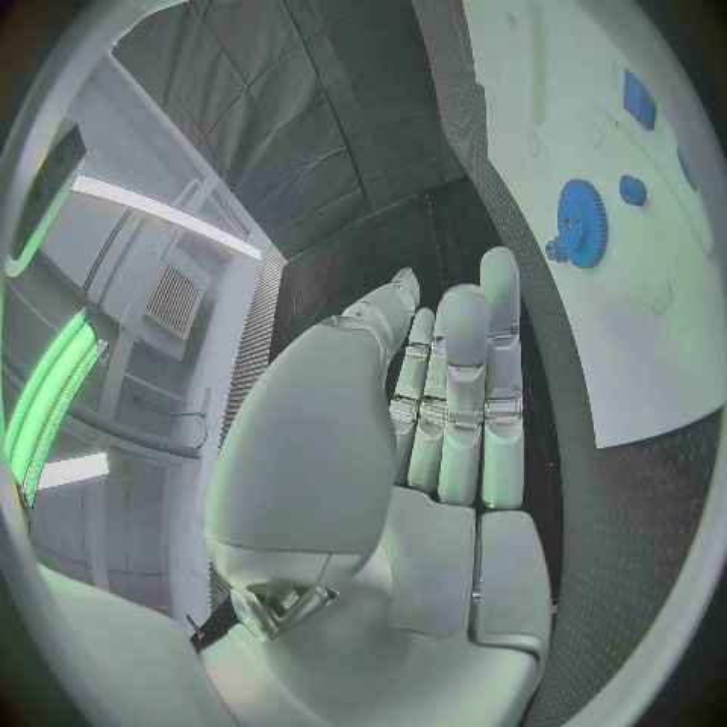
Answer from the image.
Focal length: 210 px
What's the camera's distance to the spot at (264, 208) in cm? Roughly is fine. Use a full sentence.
The spot at (264, 208) has a depth from the camera of 107 centimeters.

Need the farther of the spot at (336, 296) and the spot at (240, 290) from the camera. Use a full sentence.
Of the spot at (336, 296) and the spot at (240, 290), the one sitting further away is the spot at (240, 290).

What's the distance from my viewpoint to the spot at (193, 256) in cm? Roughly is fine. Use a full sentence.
The depth of the spot at (193, 256) is 148 centimeters.

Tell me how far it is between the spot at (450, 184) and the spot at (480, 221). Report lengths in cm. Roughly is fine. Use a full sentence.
The direct distance between the spot at (450, 184) and the spot at (480, 221) works out to 33 centimeters.

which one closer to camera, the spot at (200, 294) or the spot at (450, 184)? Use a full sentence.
Of the spot at (450, 184) and the spot at (200, 294), the one nearer the lens is the spot at (450, 184).

